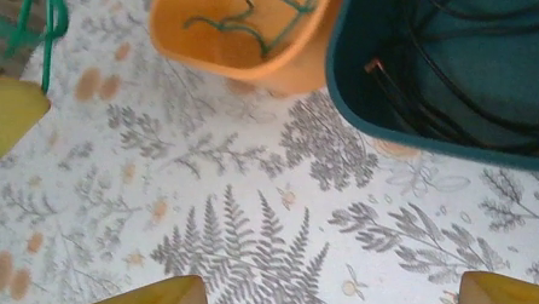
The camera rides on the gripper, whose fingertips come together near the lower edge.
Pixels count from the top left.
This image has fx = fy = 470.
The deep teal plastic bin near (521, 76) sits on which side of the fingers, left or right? right
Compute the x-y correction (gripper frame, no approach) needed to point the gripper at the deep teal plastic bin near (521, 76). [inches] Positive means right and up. 4.4, -0.8
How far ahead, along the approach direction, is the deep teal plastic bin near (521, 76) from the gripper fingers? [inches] 7.2
